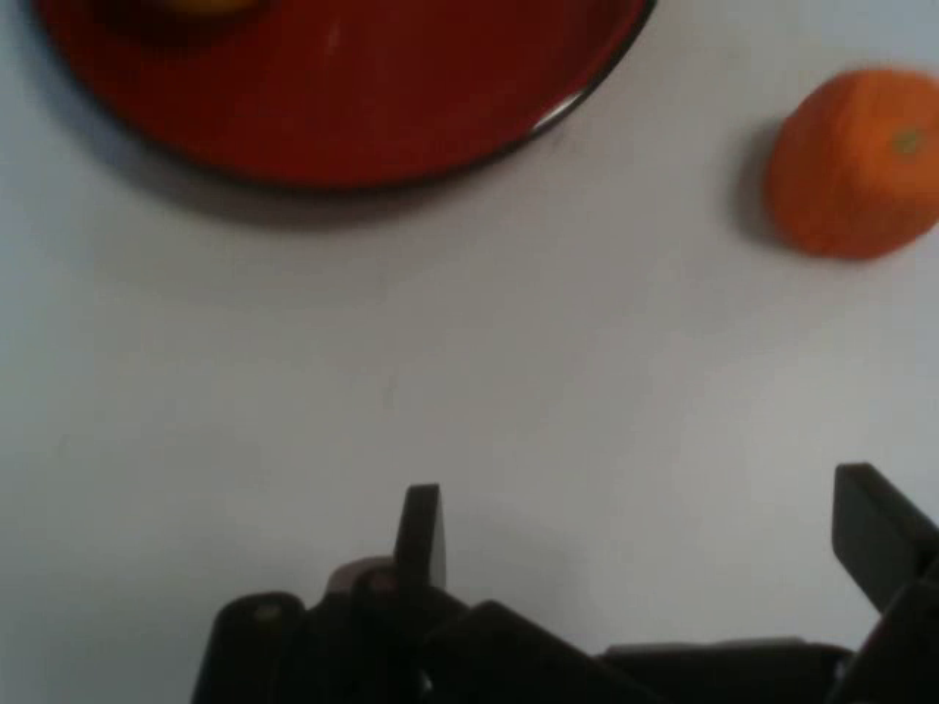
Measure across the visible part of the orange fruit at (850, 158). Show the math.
Real span ~ 6.6 cm
Opposite edges: (850, 71), (850, 258)
Span in the image = 258 - 71 = 187 px
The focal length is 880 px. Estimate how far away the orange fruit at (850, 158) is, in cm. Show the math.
Distance = focal length * real span / span in the image = 880 * 6.6 / 187 = 31.1 cm
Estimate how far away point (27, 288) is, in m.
0.316
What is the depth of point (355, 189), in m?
0.293
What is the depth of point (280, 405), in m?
0.312
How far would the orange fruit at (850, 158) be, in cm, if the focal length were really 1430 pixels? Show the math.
Distance = focal length * real span / span in the image = 1430 * 6.6 / 187 = 50.5 cm
